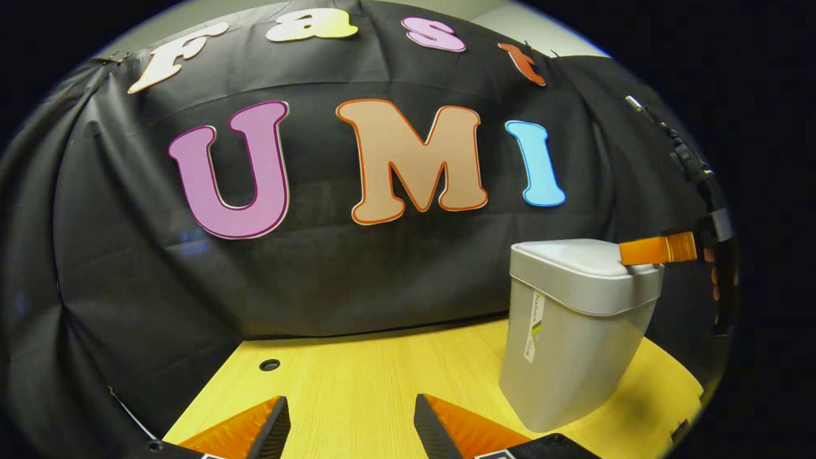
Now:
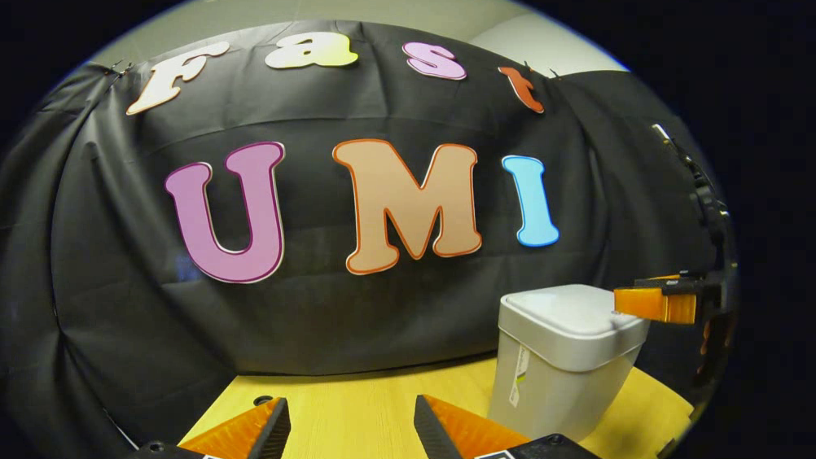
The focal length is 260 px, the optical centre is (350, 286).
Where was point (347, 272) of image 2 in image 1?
[353, 223]
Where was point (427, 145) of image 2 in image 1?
[430, 107]
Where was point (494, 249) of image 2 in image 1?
[501, 207]
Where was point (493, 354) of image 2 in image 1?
[504, 314]
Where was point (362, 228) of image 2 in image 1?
[367, 179]
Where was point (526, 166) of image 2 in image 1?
[530, 131]
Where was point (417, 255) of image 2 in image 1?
[423, 207]
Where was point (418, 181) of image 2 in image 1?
[422, 138]
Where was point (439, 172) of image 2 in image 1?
[442, 130]
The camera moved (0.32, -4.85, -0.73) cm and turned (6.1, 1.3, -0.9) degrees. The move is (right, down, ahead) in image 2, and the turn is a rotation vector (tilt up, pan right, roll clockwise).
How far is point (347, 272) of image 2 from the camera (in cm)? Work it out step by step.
Match in image 1: (353, 223)
Lens distortion: too large to triangulate
Depth by eye ≈ 52.2 cm
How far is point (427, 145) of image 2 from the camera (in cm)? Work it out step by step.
Match in image 1: (430, 107)
Lens distortion: too large to triangulate
Depth by eye ≈ 48.2 cm
